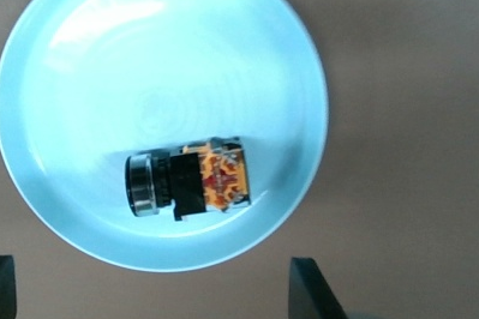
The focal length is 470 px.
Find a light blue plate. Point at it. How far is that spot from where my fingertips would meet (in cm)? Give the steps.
Where the fingertips would meet: at (152, 282), depth: about 16.4 cm
Light blue plate: at (155, 44), depth: about 26.4 cm
Ahead = object depth - fingertip depth = 26.4 - 16.4 = 10.0 cm
Right of the fingertips: about -0.4 cm
Down from the fingertips: about -9.7 cm
Distance = sqrt(ahead^2 + right^2 + down^2) = sqrt(10.0^2 + (-0.4)^2 + (-9.7)^2) = 13.9 cm
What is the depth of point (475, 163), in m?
0.272
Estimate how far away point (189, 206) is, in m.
0.253
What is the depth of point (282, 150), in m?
0.270
